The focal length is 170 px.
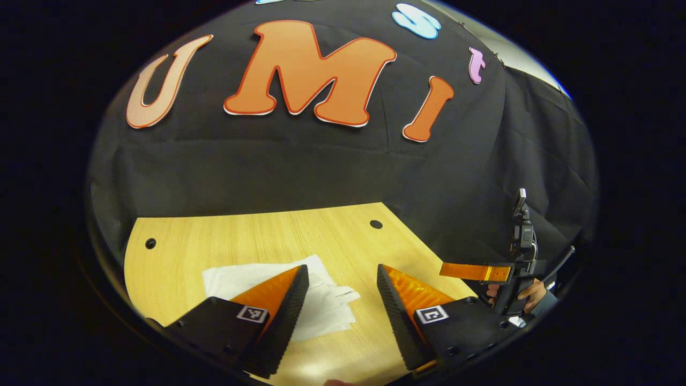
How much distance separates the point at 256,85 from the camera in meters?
0.265

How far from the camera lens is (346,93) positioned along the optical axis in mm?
354

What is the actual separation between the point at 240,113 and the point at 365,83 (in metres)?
0.317

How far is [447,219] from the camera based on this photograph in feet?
2.320

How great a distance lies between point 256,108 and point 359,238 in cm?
55.9

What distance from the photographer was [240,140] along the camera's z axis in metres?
0.360

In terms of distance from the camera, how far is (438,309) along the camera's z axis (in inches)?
2.41

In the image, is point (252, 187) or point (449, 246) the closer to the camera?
point (252, 187)

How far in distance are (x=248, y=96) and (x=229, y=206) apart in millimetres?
410

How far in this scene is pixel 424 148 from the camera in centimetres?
62.6

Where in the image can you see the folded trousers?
(321,300)

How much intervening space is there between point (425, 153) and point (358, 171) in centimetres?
32.2

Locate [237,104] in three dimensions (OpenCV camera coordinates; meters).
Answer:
(-0.239, -0.233, 0.280)

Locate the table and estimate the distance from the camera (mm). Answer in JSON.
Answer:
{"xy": [257, 236], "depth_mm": 504}

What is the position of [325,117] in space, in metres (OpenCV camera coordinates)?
(-0.044, -0.220, 0.384)

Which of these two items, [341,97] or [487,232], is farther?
[487,232]

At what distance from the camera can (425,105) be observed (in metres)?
0.471

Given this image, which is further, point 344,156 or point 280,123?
point 344,156

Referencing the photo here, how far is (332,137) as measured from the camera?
0.453 meters
